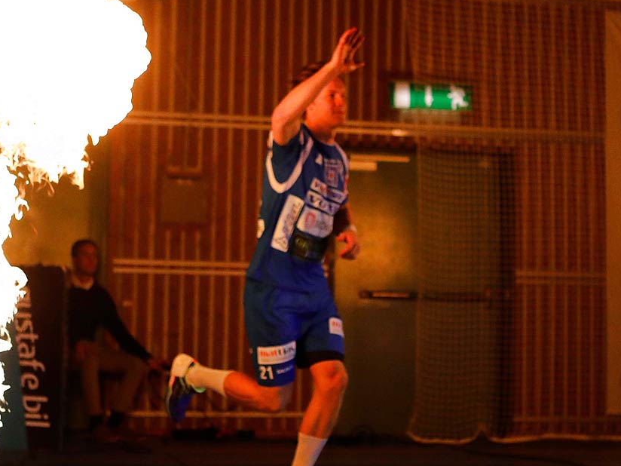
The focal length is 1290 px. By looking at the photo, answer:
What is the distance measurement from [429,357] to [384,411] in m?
0.67

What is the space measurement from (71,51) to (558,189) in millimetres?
8323

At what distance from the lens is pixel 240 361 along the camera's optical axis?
1189 centimetres

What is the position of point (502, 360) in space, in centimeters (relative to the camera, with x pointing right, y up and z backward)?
(185, -123, -1255)

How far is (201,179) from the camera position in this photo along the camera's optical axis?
11.9 m

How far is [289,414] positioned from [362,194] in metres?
2.24

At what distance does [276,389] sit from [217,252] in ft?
17.7

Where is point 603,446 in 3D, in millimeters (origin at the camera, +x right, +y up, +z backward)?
(2742, -1993, -12199)

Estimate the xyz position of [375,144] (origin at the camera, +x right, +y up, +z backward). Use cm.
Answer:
(63, 85, -1240)

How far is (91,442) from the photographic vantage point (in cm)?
1057

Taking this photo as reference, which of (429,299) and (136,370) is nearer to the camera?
(136,370)

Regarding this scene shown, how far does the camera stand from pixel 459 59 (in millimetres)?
12476

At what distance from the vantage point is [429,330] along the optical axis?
12492 millimetres

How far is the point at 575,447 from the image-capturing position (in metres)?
12.0

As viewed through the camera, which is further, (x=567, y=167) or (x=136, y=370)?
(x=567, y=167)

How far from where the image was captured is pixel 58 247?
1170 cm

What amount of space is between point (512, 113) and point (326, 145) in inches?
239

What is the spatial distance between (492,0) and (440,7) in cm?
54

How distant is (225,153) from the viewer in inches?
473

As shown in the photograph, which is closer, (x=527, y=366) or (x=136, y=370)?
(x=136, y=370)

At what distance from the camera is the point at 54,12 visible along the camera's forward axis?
507 cm
